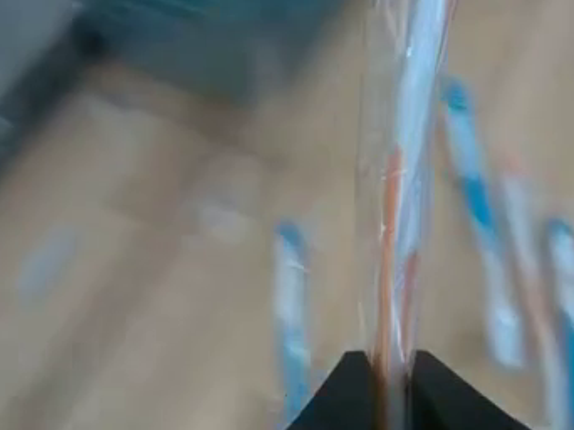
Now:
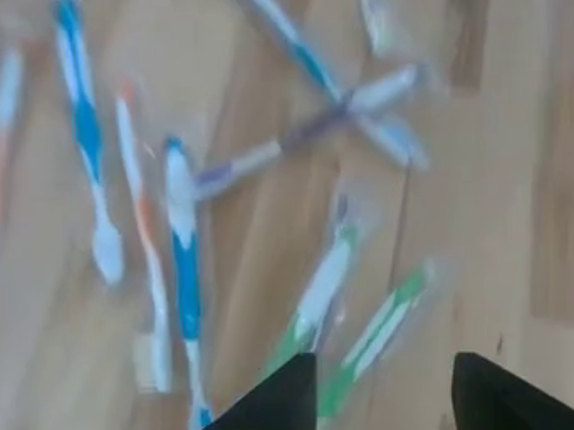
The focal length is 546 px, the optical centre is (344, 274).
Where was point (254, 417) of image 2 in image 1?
on the gripper
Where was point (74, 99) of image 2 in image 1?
[465, 174]
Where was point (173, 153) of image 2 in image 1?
[560, 233]
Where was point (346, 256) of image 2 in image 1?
out of view
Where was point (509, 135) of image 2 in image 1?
out of view
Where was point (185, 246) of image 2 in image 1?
out of view
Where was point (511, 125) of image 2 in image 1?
out of view
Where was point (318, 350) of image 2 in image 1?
out of view
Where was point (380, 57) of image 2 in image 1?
out of view
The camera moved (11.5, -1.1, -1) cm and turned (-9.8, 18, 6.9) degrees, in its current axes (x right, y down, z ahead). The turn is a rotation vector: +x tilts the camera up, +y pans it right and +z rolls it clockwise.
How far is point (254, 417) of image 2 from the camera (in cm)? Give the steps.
Same point in image 1: it moves with the camera, so can't triangulate
Depth ≈ 7.5 cm
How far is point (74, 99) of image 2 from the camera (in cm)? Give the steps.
Same point in image 1: (465, 174)
Lens distortion: small
Without the rotation = (465, 174) rotated by (9.8, -18, -6.9) degrees = (274, 71)
Disparity in x = 274 - 74 = 200 px
Pixels from centre = 274 - 344 = -70 px
Depth = (focal length × move right - pixels from centre × move ahead) / disparity = (546 × 11.5 - (-70) × (-1)) / 200 = (6279 - 70) / 200 = 6209 / 200 = 31.0 cm
